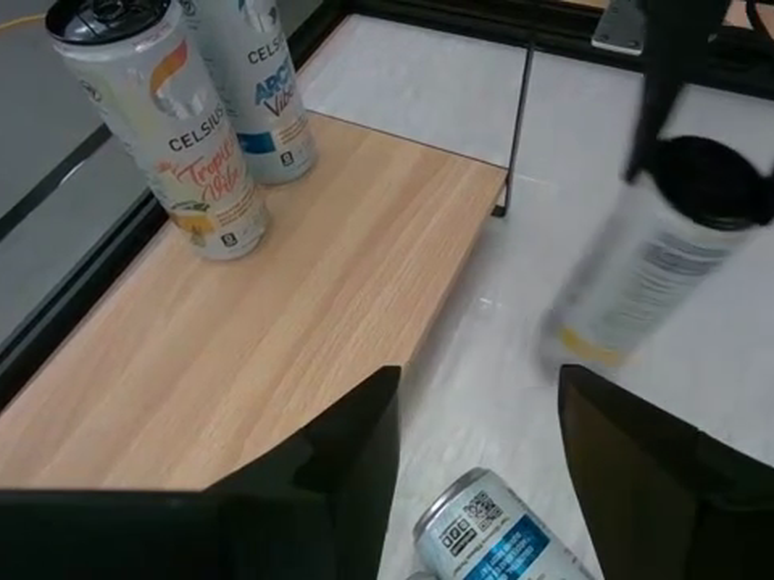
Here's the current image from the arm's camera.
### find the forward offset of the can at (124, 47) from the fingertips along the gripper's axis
14.9 centimetres.

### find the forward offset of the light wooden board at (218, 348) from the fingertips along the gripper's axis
18.7 centimetres.

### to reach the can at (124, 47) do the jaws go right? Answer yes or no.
No.

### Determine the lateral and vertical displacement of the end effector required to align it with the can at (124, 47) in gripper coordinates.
14.2 centimetres left / 8.0 centimetres up.

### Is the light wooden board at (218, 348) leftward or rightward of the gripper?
Left.

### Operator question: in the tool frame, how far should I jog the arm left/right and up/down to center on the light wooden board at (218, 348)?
13.8 centimetres left / 8.2 centimetres down.

